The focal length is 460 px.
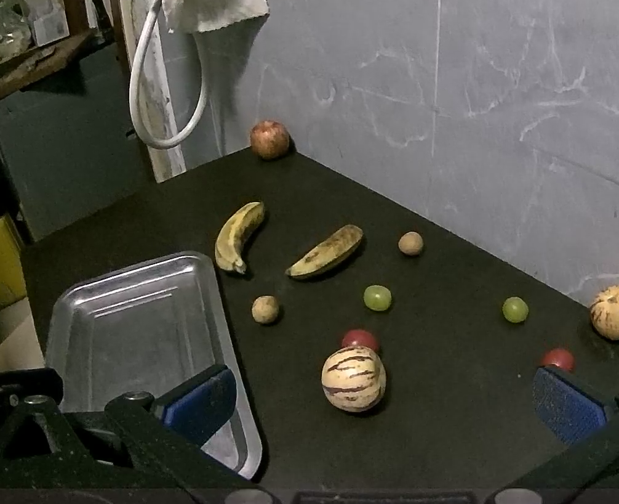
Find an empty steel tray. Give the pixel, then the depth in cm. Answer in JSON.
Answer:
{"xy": [90, 301], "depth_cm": 51.3}

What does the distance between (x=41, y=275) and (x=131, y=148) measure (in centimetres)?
84.8

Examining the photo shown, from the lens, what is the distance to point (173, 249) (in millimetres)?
577

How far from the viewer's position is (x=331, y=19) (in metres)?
0.560

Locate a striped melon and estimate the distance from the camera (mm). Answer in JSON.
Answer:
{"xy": [352, 377], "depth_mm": 339}

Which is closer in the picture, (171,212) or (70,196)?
(171,212)

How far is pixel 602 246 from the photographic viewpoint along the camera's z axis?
38.3 centimetres

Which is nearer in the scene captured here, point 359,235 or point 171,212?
point 359,235

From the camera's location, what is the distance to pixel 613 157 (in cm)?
33.8

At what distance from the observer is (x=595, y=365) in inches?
14.13

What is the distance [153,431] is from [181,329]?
1.314 ft

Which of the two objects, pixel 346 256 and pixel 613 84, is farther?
pixel 346 256

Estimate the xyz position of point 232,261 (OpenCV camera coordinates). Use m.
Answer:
(-0.084, 0.010, 0.501)

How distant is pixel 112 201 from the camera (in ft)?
4.408

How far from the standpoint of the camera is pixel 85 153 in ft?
4.008

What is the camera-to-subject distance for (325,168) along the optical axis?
0.708 m

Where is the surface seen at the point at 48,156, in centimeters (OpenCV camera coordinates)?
(-75.7, -26.7, 114.5)

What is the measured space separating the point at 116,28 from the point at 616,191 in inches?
39.15

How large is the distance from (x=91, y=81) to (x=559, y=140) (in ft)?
3.965
